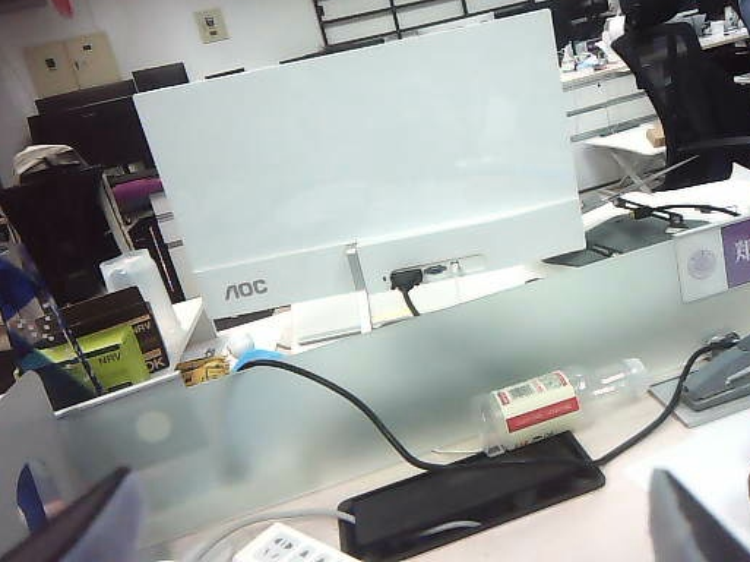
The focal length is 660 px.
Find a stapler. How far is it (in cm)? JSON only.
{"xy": [730, 378], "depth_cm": 73.2}
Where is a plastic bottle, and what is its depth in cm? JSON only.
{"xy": [519, 414], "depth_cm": 70.7}
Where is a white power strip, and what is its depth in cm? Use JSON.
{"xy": [278, 539], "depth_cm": 62.6}
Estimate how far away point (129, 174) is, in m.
3.909
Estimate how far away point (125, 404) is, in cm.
67.5
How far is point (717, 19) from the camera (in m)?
5.206
